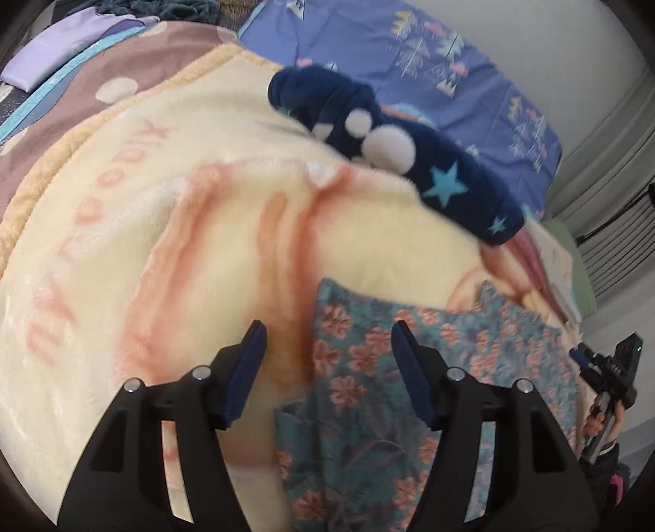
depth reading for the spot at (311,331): 135 millimetres
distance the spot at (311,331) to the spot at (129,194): 149 millimetres
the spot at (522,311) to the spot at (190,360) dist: 352 millimetres
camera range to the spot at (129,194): 125 millimetres
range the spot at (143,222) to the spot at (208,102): 203 millimetres
